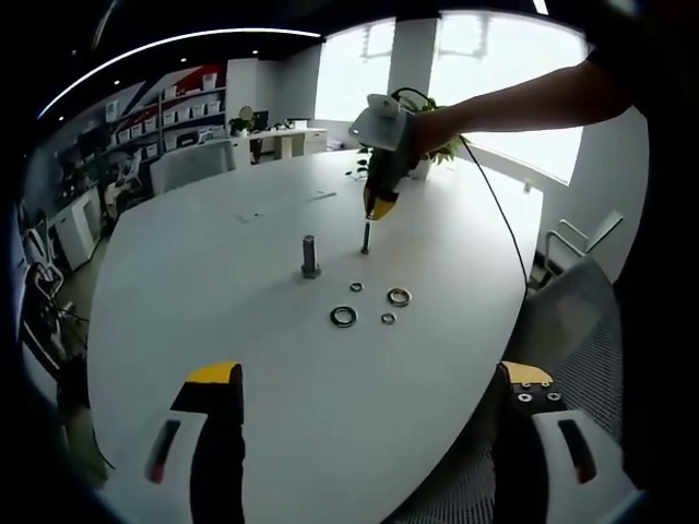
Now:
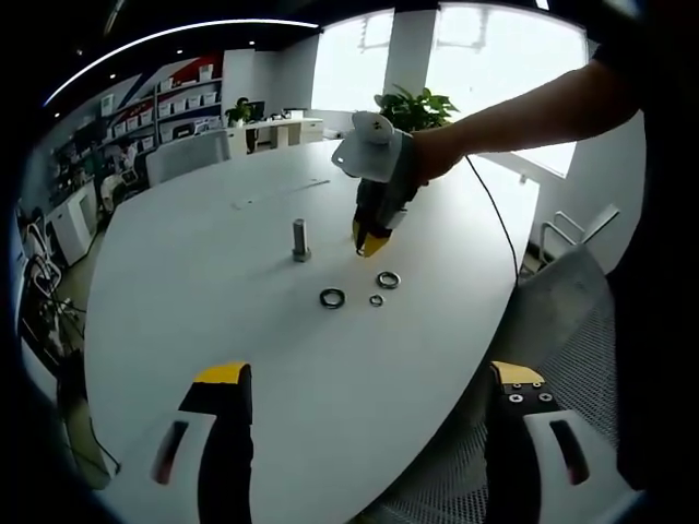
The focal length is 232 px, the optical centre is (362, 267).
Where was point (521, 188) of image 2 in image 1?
[526, 196]
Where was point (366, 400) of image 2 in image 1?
[380, 418]
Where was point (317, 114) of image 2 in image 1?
[320, 124]
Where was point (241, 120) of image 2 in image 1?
[245, 130]
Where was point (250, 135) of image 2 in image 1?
[254, 146]
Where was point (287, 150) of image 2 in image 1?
[292, 161]
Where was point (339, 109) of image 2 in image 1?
[341, 119]
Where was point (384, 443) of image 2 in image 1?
[399, 461]
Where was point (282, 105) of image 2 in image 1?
[286, 115]
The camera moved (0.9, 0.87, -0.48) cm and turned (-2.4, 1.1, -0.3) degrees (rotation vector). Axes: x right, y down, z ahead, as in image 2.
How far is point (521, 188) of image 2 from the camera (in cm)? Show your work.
Same point in image 1: (526, 196)
Lens distortion: too large to triangulate
Depth ≈ 104.8 cm
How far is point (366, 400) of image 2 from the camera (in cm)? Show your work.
Same point in image 1: (380, 418)
Lens distortion: too large to triangulate
Depth ≈ 20.4 cm
